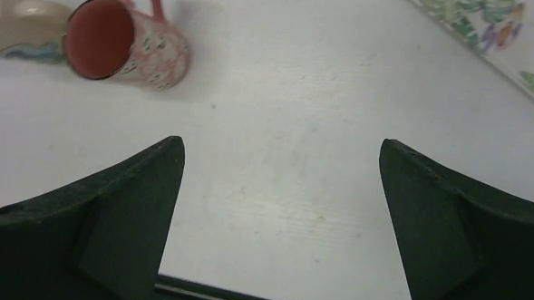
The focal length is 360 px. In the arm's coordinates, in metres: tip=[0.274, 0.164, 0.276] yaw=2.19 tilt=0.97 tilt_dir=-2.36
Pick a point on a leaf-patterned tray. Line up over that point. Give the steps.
Leaf-patterned tray: pixel (472, 1)
Going straight down, the gripper lands at: (339, 136)
Gap right in the image ≈ 0.148 m
Gap up in the image ≈ 0.149 m
Image right, in the arm's axes = (cos(yaw), sin(yaw)) = (cos(2.19), sin(2.19)) = (-0.580, 0.814)
Image up, in the arm's axes = (-sin(yaw), cos(yaw)) = (-0.814, -0.580)
Move = gap right · image right + gap up · image up = 0.148 · (-0.580, 0.814) + 0.149 · (-0.814, -0.580) = (-0.207, 0.034) m
Goal = tip + move = (0.274, 0.164) + (-0.207, 0.034) = (0.067, 0.198) m
Length of the move = √((-0.207)² + 0.034²) = 0.210 m
Lined up already (within 0.02 m)? 0.210 ≥ 0.02, so no
